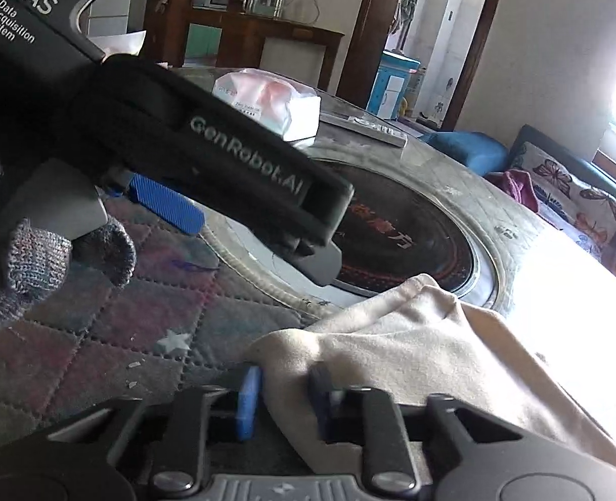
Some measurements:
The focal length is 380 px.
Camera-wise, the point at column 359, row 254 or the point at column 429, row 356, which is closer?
The point at column 429, row 356
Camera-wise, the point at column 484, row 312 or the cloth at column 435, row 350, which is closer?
The cloth at column 435, row 350
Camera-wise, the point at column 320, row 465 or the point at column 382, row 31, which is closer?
The point at column 320, row 465
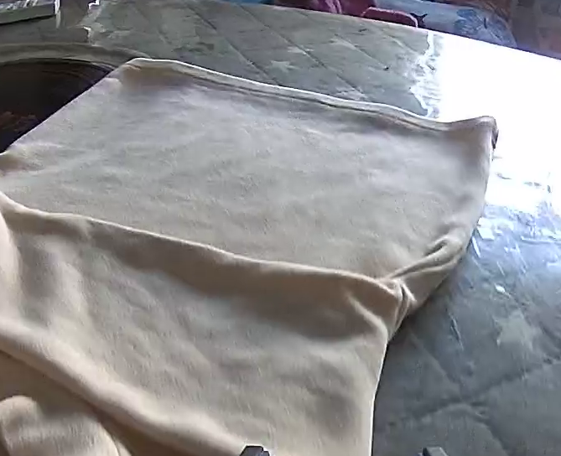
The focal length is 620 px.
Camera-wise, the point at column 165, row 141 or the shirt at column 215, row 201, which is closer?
The shirt at column 215, row 201
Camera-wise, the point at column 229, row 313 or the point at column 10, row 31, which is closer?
The point at column 229, row 313
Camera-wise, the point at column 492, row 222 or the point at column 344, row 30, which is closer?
The point at column 492, row 222
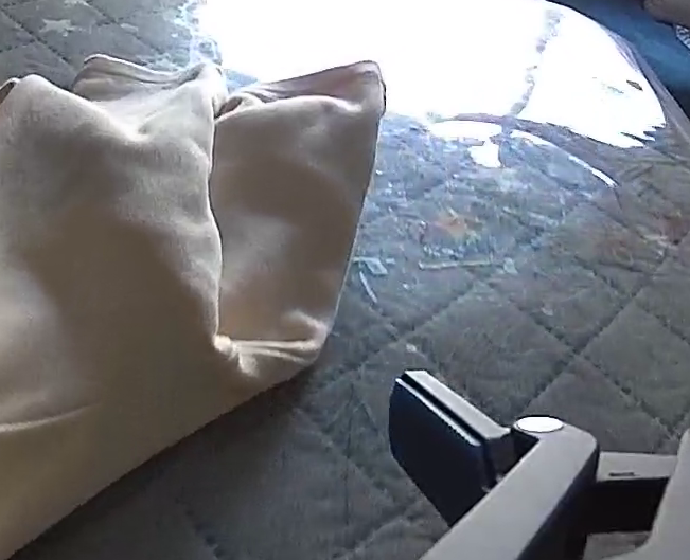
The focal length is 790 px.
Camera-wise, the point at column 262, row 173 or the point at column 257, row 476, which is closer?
The point at column 257, row 476
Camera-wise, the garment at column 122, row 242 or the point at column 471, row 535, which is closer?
The point at column 471, row 535
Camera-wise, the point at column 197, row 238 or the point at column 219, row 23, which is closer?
The point at column 197, row 238
